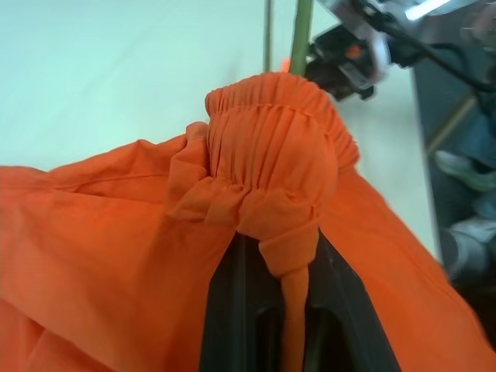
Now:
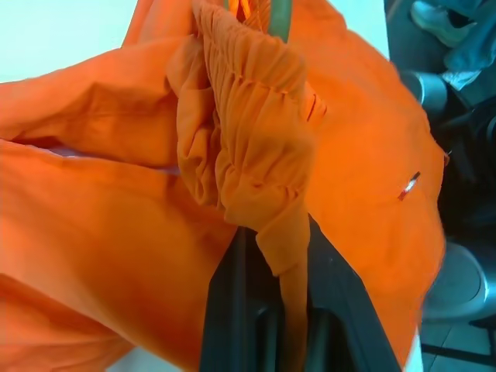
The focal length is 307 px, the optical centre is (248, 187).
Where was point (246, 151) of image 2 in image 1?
moved
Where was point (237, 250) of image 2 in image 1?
on the gripper
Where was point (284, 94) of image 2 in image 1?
moved
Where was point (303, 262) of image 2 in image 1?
moved
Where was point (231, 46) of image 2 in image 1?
moved
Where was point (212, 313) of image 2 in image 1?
on the gripper
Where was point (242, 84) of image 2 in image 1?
moved
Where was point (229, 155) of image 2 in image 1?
moved
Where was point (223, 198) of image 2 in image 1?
moved
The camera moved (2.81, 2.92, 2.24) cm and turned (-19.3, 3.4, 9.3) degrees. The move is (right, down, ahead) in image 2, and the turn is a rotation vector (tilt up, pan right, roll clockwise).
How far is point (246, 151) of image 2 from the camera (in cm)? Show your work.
Match in image 1: it moved, so can't triangulate
Depth ≈ 6.4 cm
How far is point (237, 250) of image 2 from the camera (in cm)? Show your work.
Match in image 1: it moves with the camera, so can't triangulate
Depth ≈ 6.5 cm
